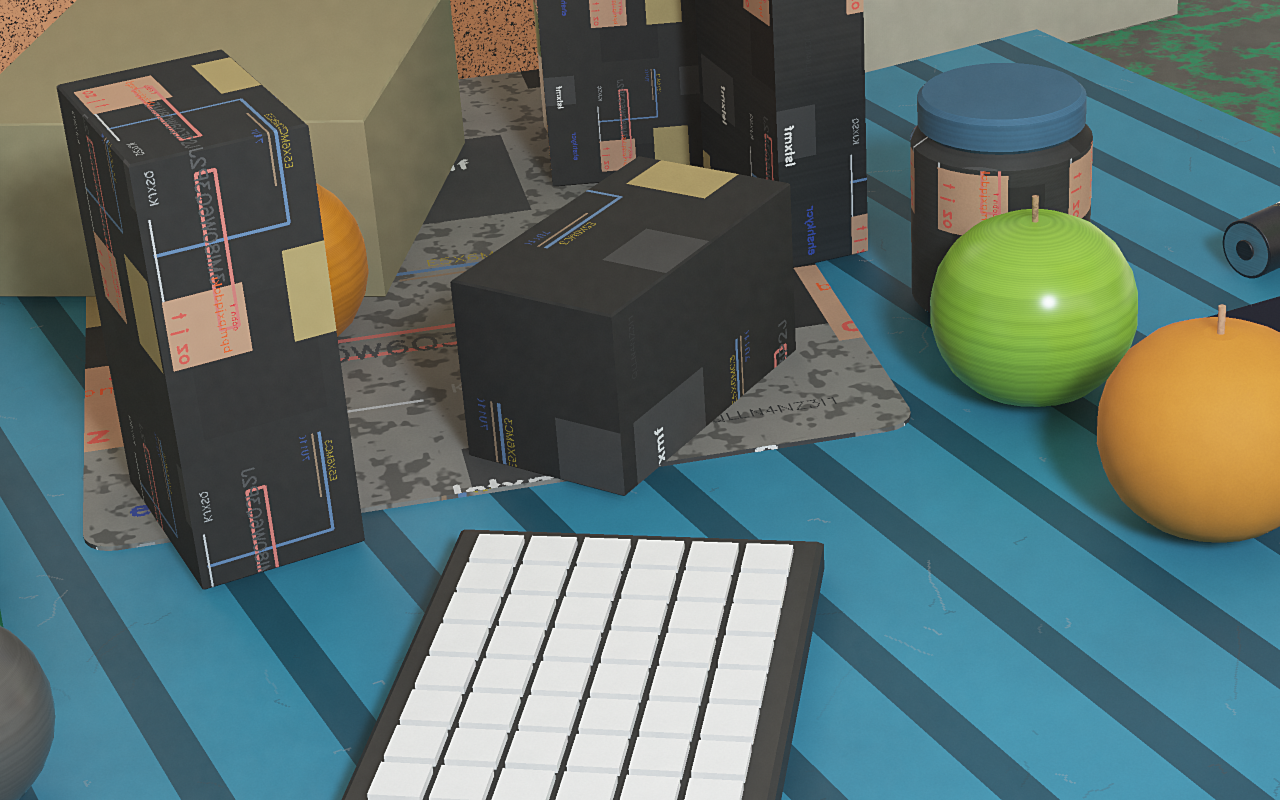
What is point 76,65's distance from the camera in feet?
3.603

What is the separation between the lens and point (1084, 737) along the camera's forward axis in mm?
740

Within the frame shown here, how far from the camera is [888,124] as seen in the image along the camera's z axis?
3.939 ft

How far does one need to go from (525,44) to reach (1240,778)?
36.34 inches

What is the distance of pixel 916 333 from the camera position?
3.257ft

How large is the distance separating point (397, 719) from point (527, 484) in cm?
17.0

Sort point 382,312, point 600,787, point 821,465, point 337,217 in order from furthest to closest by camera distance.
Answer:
1. point 382,312
2. point 337,217
3. point 821,465
4. point 600,787

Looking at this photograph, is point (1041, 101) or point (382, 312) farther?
point (382, 312)

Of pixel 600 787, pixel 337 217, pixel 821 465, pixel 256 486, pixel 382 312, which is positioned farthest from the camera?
pixel 382 312

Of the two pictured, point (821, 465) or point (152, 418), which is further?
point (821, 465)

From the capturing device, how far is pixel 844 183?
1043 millimetres

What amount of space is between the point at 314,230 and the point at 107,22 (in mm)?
393

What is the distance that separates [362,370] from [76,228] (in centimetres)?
16.3

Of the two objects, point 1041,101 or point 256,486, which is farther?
point 1041,101

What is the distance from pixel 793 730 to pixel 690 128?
0.459m

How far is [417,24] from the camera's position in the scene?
111.9cm

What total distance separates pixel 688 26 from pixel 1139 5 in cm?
298.0

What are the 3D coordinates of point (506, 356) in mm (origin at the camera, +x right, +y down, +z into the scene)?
(-50, -16, 886)

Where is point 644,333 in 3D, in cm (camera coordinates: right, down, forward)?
(0.2, -2.4, 87.2)

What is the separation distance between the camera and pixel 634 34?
1118mm

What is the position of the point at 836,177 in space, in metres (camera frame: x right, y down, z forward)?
(0.086, -0.097, 1.040)

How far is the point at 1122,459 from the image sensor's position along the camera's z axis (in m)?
0.814

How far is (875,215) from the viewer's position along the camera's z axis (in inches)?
43.39
